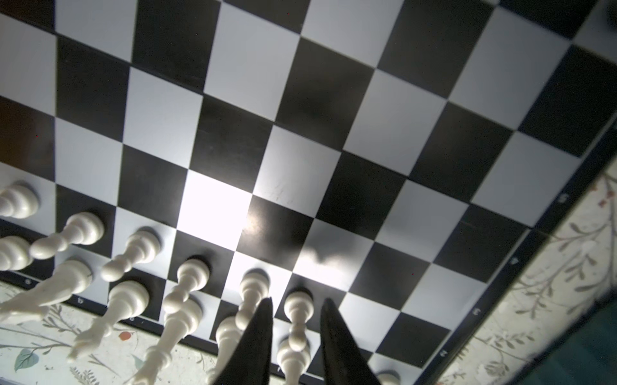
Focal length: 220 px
### Which one is deeper in the image, the surface at (241, 310) or the surface at (46, 363)?
surface at (46, 363)

### How far away from the viewer does the white pawn seen at (296, 333) sit? (in cm) Just the number.
10.2

### Let me know the depth of the surface at (467, 67). (in cm) Just the number.
8.3

### What's farther from the viewpoint: the surface at (548, 348) or the surface at (415, 139)?
surface at (548, 348)

